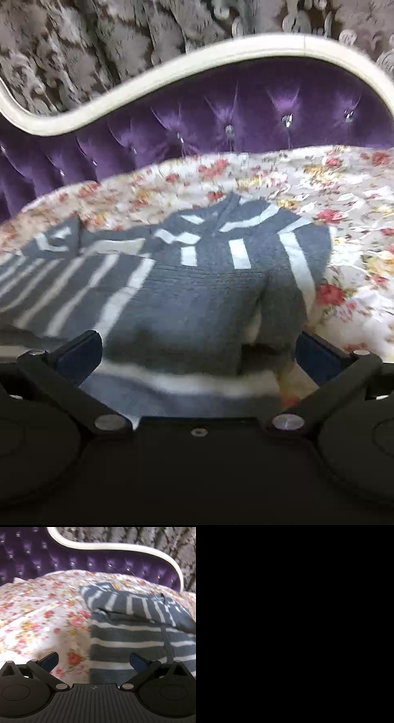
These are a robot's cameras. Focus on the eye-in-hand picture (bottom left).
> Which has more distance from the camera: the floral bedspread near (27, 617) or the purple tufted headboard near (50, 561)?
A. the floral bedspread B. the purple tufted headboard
B
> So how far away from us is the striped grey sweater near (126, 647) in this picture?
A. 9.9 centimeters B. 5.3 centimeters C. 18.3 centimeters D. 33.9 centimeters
C
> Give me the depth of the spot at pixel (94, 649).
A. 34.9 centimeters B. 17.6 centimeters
B
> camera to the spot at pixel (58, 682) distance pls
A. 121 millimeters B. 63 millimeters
B
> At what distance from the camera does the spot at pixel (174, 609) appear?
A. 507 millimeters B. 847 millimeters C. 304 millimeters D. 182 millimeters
C
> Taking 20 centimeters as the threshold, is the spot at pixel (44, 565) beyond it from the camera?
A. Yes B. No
A
